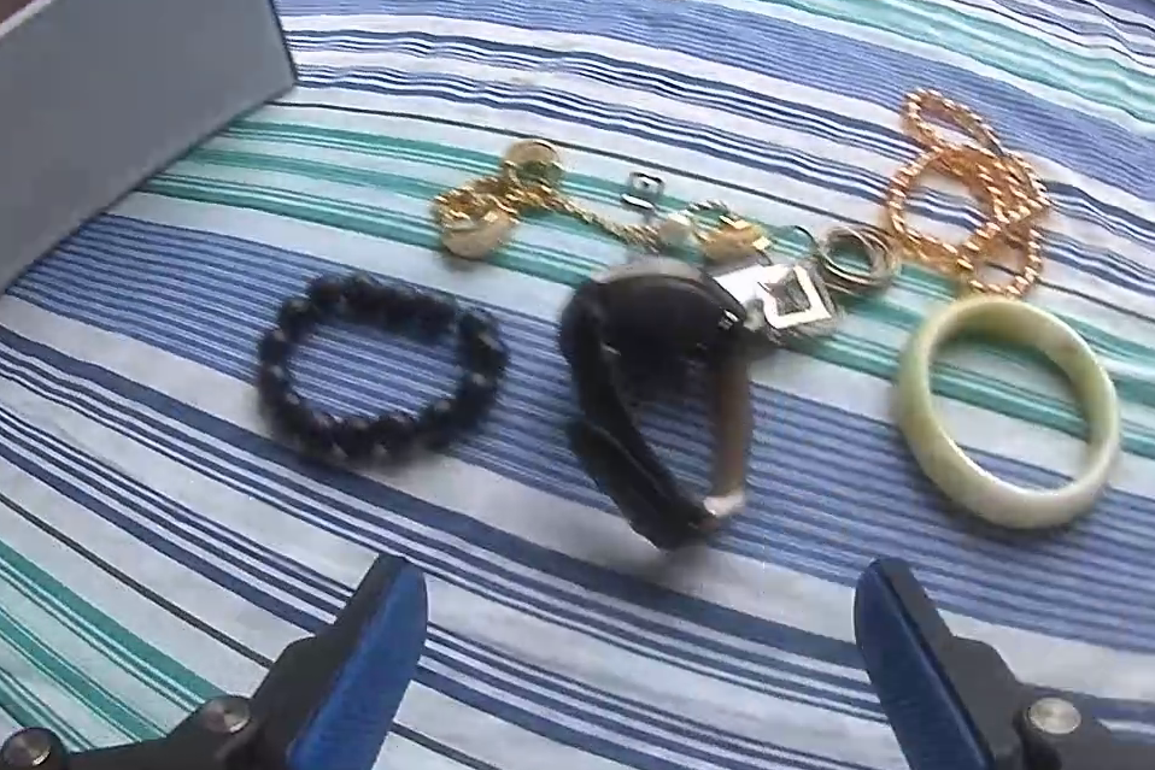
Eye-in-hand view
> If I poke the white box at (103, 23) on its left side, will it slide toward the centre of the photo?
yes
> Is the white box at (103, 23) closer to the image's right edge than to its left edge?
no
